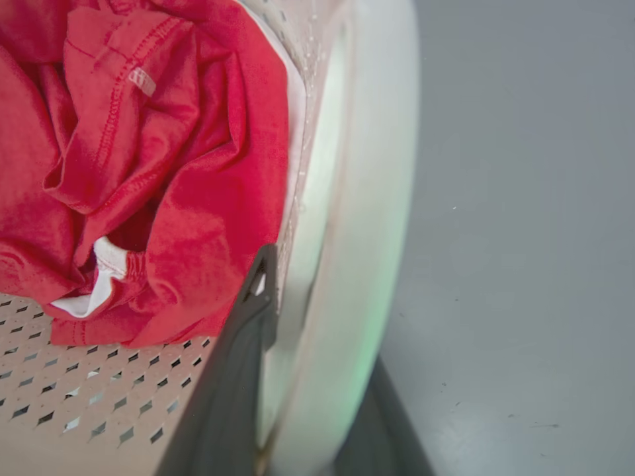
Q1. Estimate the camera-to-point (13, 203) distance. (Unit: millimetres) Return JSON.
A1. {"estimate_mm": 161}

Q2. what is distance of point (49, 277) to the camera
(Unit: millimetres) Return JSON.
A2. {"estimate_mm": 165}

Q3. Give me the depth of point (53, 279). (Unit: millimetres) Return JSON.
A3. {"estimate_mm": 166}

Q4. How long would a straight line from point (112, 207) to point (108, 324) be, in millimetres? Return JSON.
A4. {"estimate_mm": 71}

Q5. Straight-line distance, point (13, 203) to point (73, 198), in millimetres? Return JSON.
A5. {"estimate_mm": 38}

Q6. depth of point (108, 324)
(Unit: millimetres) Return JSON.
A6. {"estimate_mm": 181}

